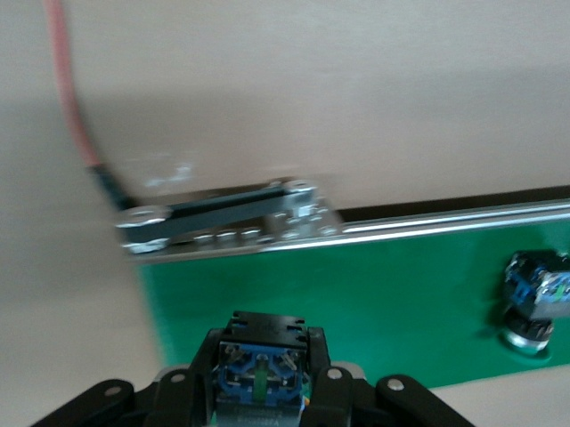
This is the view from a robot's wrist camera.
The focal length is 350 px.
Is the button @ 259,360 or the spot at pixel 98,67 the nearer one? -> the button @ 259,360
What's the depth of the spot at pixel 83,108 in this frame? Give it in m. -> 0.229 m
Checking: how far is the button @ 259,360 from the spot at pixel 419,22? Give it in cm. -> 24.1 cm
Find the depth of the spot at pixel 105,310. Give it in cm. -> 29.3 cm
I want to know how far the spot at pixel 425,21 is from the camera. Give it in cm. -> 23.8 cm
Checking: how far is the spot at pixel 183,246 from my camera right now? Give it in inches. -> 8.3 in
